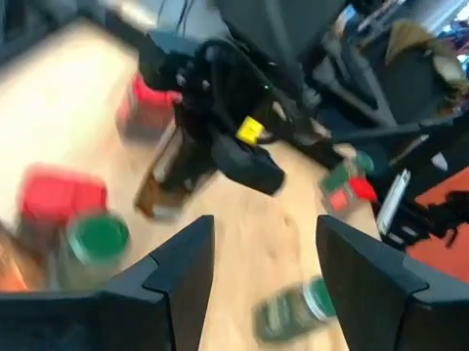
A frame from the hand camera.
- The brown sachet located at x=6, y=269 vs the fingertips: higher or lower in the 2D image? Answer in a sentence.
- The brown sachet located at x=6, y=269 is lower in the 2D image.
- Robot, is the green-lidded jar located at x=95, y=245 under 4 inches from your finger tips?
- No
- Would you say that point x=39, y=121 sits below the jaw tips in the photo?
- No.
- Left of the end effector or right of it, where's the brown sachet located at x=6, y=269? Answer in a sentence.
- To center on the brown sachet located at x=6, y=269, the arm must translate left.
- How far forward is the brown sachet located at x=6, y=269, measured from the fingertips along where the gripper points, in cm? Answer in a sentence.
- The along-axis distance from the fingertips to the brown sachet located at x=6, y=269 works out to 8.4 centimetres.
